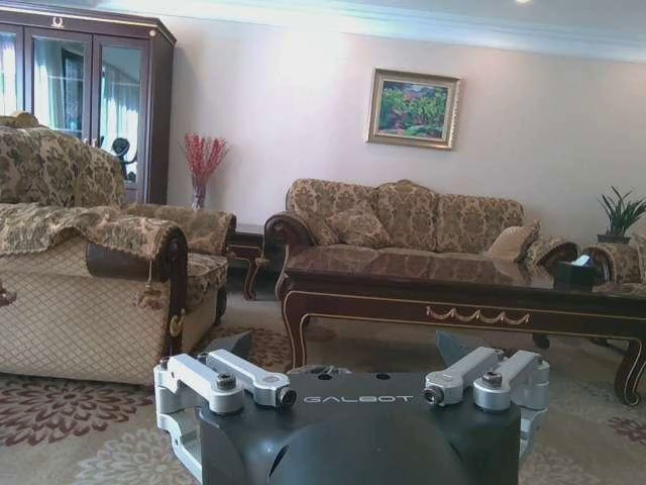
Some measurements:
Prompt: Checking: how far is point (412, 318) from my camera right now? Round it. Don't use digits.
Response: One hundred seventy-one centimetres

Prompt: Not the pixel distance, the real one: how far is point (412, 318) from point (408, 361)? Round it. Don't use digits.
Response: Forty-nine centimetres

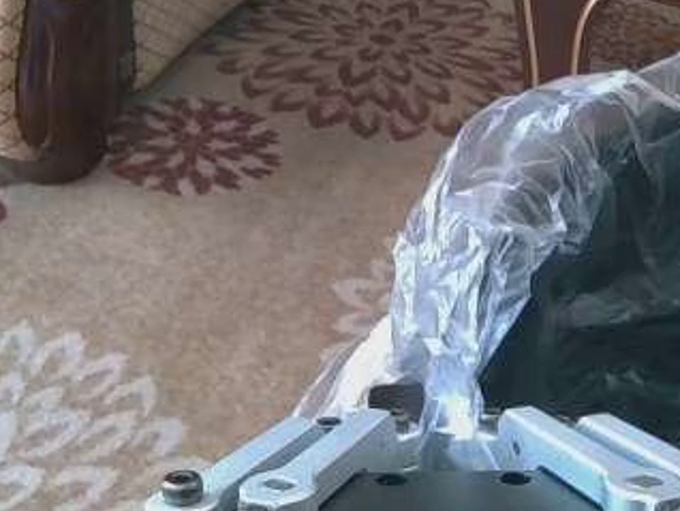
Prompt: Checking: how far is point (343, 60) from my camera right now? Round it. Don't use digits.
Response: One hundred twenty-seven centimetres

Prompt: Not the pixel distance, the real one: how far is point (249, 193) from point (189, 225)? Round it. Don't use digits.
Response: Nine centimetres

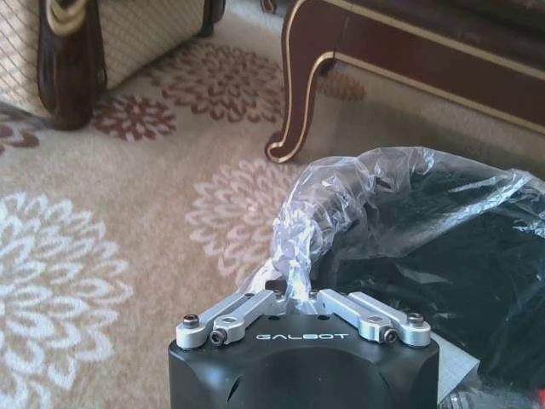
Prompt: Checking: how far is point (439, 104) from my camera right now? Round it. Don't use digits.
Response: One hundred fifty-four centimetres

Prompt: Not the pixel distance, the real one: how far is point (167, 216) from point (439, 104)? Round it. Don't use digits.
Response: One hundred thirty-nine centimetres

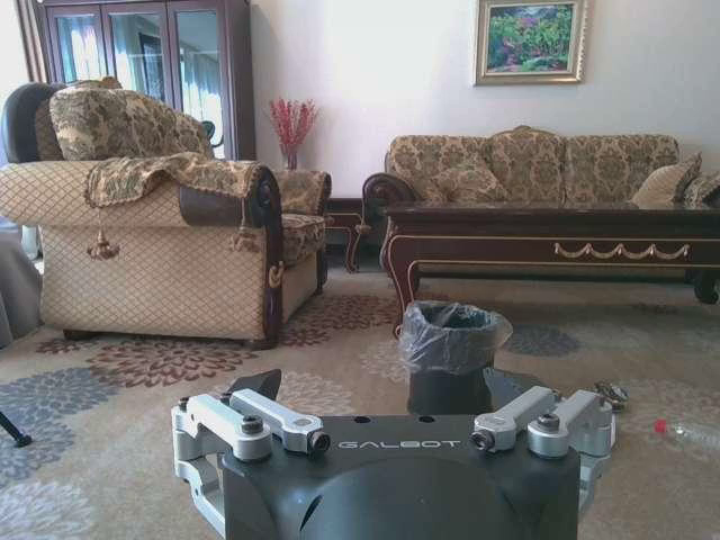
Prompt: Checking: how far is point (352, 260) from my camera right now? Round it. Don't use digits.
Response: Three hundred three centimetres

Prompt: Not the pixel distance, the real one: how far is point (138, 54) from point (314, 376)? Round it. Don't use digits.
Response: Three hundred twenty-one centimetres

